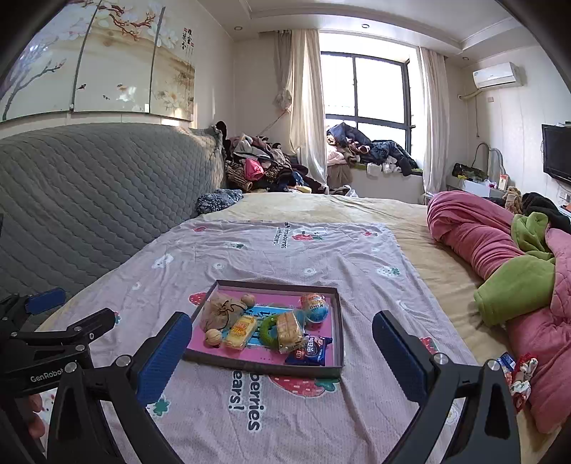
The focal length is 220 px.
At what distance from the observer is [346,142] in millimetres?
2575

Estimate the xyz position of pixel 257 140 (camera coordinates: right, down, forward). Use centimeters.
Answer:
(-26.6, -110.4, 202.5)

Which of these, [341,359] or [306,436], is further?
[341,359]

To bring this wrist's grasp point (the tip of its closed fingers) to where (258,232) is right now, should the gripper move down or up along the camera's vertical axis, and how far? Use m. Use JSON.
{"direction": "up", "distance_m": 0.106}

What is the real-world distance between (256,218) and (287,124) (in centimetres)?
186.4

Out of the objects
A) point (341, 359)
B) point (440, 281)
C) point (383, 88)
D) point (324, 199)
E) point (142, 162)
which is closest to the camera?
point (341, 359)

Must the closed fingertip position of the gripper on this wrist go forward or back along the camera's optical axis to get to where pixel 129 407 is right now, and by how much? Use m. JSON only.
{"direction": "back", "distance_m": 0.089}

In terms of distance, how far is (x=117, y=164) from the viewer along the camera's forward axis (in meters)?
0.672

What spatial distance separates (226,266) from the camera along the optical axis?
2.101 feet

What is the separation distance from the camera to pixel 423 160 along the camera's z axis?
2.328 meters

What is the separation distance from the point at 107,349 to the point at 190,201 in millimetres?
1055

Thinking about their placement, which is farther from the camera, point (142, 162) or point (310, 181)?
point (310, 181)

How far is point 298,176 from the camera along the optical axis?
2.062 metres

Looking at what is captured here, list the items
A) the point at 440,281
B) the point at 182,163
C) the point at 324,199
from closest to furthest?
the point at 440,281 → the point at 182,163 → the point at 324,199

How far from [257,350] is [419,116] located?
3.418 meters

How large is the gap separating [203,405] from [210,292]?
286 millimetres

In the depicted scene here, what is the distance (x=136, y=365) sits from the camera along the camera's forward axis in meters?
0.060

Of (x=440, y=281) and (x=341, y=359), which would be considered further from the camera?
(x=440, y=281)

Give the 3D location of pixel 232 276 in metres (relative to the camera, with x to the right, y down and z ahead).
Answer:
(-0.144, 0.074, 0.598)

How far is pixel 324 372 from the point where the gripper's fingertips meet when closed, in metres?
0.257

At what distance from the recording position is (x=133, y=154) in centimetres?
76.4

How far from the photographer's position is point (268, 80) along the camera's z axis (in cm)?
219.8

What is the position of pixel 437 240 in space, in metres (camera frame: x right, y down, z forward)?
(0.676, -0.040, 0.791)

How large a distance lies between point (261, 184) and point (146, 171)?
3.713 feet

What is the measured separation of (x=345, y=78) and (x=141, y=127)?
3.168 meters

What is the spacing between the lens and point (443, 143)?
2.112 meters

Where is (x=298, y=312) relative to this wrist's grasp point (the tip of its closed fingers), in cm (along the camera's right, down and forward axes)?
(3.3, 10.4, 34.8)
